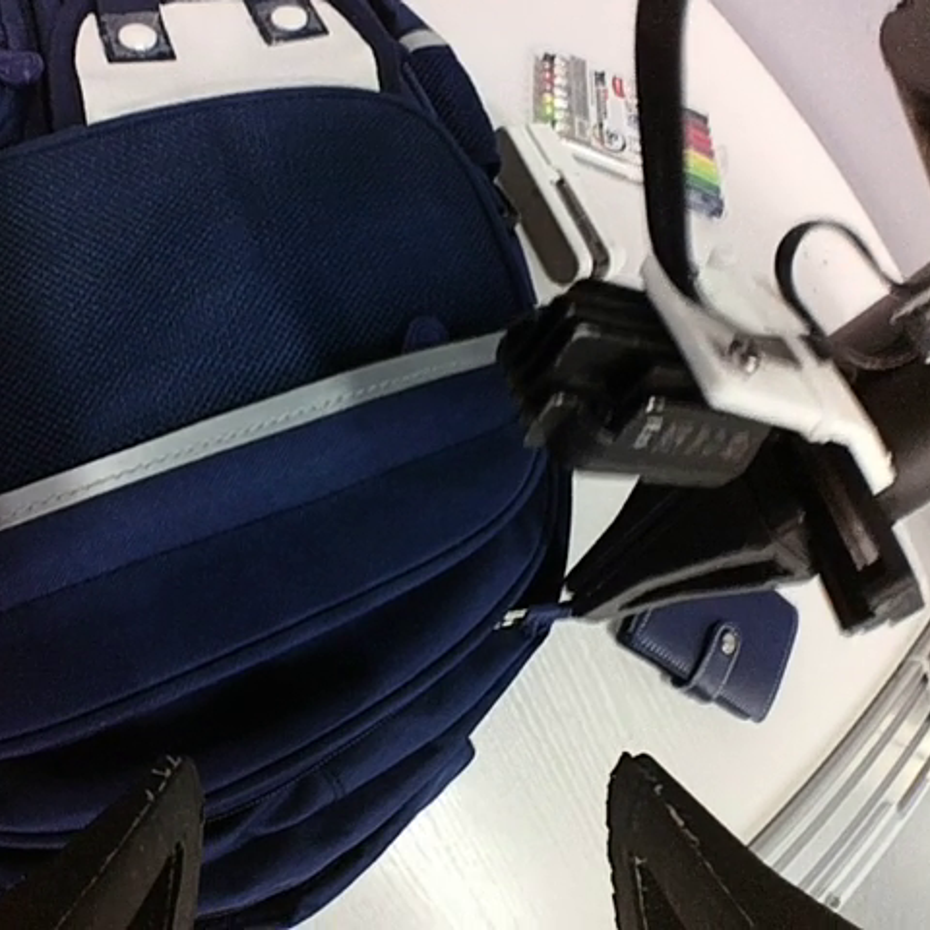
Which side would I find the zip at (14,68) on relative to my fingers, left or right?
left
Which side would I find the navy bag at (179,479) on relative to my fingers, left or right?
left
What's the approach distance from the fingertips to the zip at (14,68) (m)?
0.131
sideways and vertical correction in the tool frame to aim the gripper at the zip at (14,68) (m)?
left: 0.127 / up: 0.129
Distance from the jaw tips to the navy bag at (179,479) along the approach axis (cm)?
7.4
